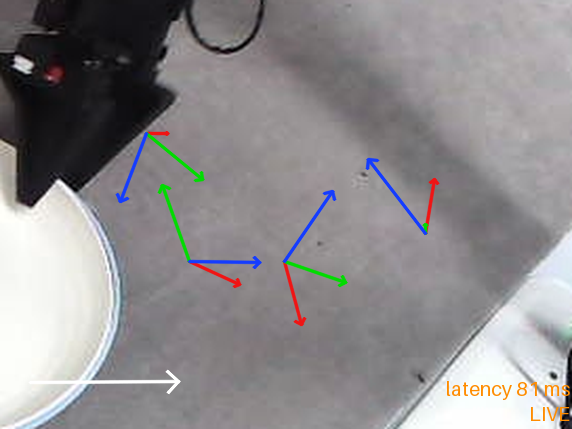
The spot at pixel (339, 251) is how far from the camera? 61.8 cm
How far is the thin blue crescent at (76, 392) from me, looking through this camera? 46.6 cm
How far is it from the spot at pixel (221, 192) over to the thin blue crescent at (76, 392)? 18.9 cm
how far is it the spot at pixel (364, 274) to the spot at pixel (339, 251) 2.2 cm
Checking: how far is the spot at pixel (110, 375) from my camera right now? 49.8 cm
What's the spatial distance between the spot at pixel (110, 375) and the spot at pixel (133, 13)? 18.8 cm
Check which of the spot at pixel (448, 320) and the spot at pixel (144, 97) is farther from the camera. the spot at pixel (448, 320)
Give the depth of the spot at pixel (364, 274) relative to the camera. 61.4 cm
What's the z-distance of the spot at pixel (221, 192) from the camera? 61.2 cm
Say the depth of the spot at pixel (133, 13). 48.7 cm
